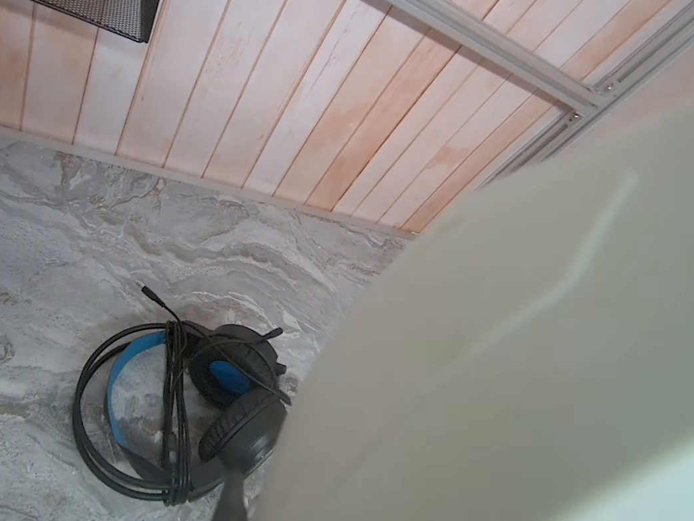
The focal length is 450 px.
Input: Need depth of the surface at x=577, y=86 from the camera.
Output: 791mm.
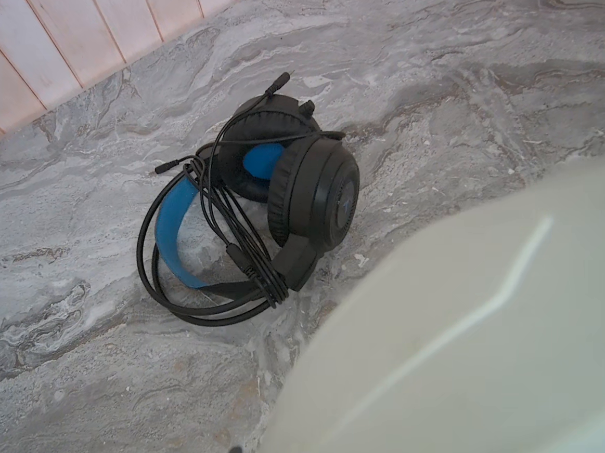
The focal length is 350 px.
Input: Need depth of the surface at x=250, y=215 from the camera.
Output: 386mm.
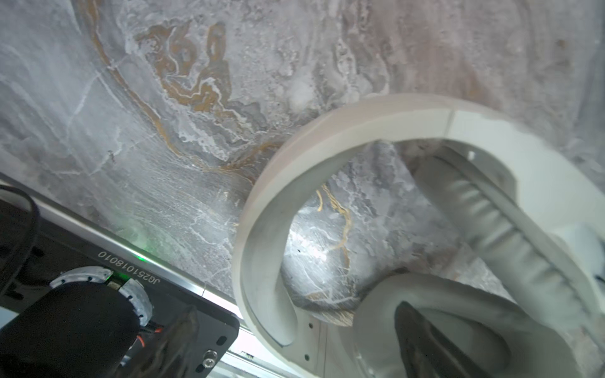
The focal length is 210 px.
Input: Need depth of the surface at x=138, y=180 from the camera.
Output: 142mm.
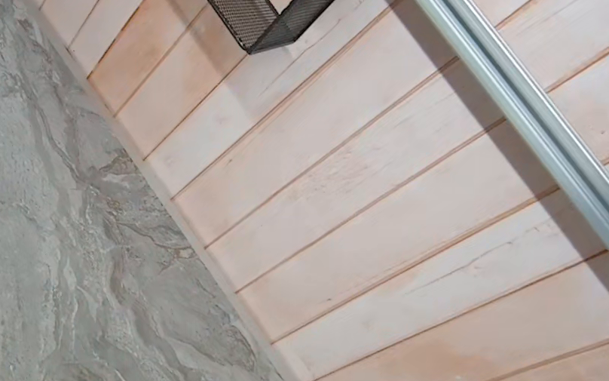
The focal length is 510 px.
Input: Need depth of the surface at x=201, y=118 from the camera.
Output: 626mm.
